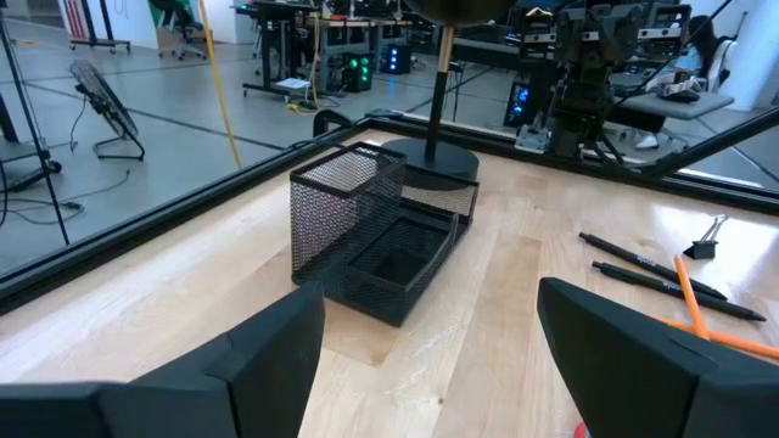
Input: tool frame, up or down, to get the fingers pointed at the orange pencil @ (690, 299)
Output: You'd move down.
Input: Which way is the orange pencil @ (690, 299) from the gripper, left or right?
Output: I'm going with right.
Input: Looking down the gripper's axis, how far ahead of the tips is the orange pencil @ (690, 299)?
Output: Estimated 0.216 m.
